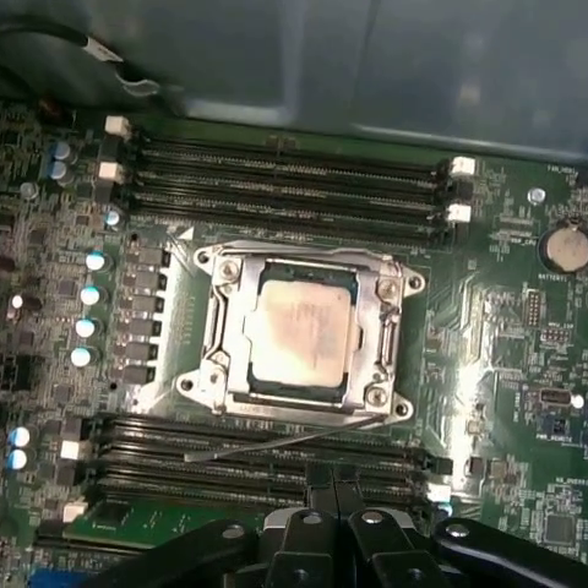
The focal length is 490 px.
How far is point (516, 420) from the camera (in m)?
0.21
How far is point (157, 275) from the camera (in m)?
0.21
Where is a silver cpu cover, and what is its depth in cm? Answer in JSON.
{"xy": [301, 348], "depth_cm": 20.5}
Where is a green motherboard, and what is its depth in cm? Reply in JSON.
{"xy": [506, 368], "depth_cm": 21.4}
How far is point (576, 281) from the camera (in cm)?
21.8
